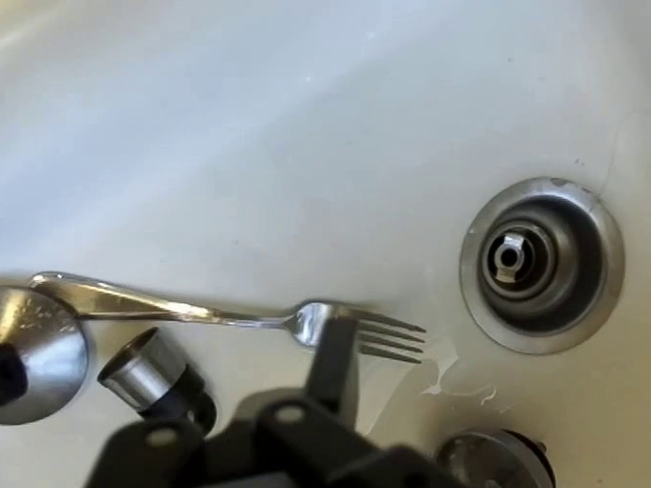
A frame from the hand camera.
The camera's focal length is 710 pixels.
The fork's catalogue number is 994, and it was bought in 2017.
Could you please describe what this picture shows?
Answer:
A white sink seen from above holds a fork and several metal and black objects near a round metal drain, with a dark gripper at the bottom edge.
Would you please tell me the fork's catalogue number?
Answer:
It is 994.
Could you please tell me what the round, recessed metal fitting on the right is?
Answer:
It is a sink drain.
Depth reading at the black-and-steel stub at column 156, row 377? Use centimeters.
Answer:
37.6 cm.
